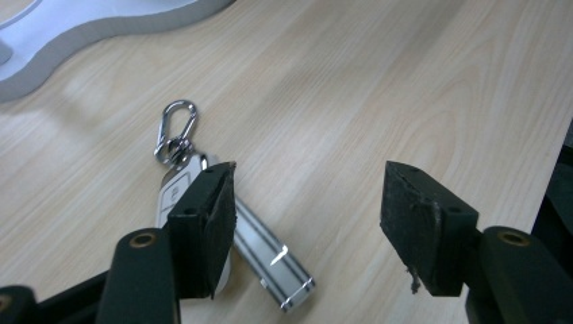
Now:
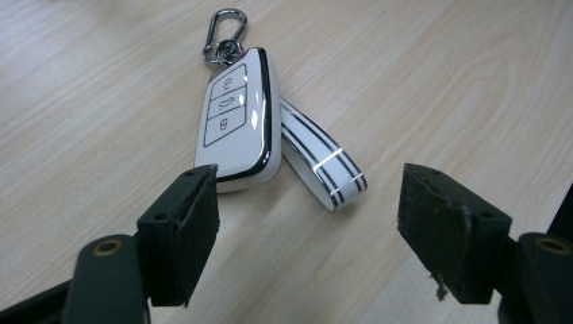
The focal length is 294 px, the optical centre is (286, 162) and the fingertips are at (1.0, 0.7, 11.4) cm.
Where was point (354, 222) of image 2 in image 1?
[313, 315]
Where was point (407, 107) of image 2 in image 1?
[359, 179]
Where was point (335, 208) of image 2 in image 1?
[288, 315]
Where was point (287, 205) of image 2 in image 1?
[246, 304]
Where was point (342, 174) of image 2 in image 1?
[291, 283]
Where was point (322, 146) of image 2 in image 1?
[268, 250]
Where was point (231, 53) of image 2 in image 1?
[182, 151]
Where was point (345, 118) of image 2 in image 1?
[297, 201]
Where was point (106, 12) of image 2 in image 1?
[63, 119]
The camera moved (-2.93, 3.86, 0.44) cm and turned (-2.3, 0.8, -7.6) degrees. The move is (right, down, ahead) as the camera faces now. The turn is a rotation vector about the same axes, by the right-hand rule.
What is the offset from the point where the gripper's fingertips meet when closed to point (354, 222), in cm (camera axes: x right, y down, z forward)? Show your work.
Same point in image 1: (313, 315)
Lens distortion: small
Corrected for the turn = (313, 315) rotated by (2.3, -0.8, 7.6) degrees = (289, 302)
Disparity in y = 302 - 222 = 80 px
Pixels from centre = 302 - 162 = 140 px
Depth = (focal length × move down - pixels from centre × move ahead) / disparity = (294 × 3.86 - 140 × 0.44) / 80 = (1134.84 - 61.6) / 80 = 1073.24 / 80 = 13.4 cm
Right of the camera = (x - centre x) × depth / focal length = (354 - 286) × 13.4 / 294 = 3.1 cm
Down from the camera = (y - centre y) × depth / focal length = (222 - 162) × 13.4 / 294 = 2.7 cm
Offset = (right, down, depth) - fingertips = (3.1, 2.7, 13.4) - (1.0, 0.7, 11.4) = (2.1, 2.0, 2.0) cm
Would the fingertips close on that exact spot? no
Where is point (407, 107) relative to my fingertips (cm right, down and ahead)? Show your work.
Same point in image 1: (359, 179)
Lens distortion: small
Corrected for the turn = (359, 179) rotated by (2.3, -0.8, 7.6) degrees = (352, 176)
Disparity in y = 176 - 107 = 69 px
Pixels from centre = 176 - 162 = 14 px
Depth = (focal length × move down - pixels from centre × move ahead) / disparity = (294 × 3.86 - 14 × 0.44) / 69 = (1134.84 - 6.16) / 69 = 1128.68 / 69 = 16.4 cm
Right of the camera = (x - centre x) × depth / focal length = (407 - 286) × 16.4 / 294 = 6.7 cm
Down from the camera = (y - centre y) × depth / focal length = (107 - 162) × 16.4 / 294 = -3.1 cm
Offset = (right, down, depth) - fingertips = (6.7, -3.1, 16.4) - (1.0, 0.7, 11.4) = (5.7, -3.8, 5.0) cm
Would the fingertips close on that exact spot? no
